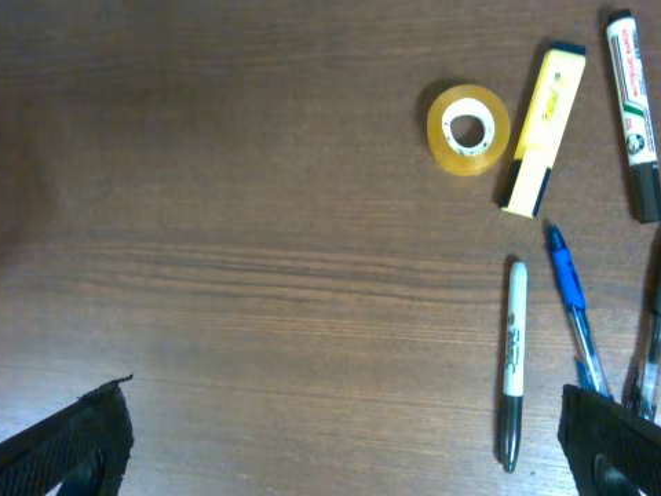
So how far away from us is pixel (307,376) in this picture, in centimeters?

~32cm

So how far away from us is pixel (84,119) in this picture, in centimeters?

~37cm

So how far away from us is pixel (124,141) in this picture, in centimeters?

~36cm

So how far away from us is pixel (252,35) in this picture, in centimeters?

~35cm

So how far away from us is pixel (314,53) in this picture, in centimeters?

~33cm

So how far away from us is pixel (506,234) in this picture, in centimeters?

~30cm

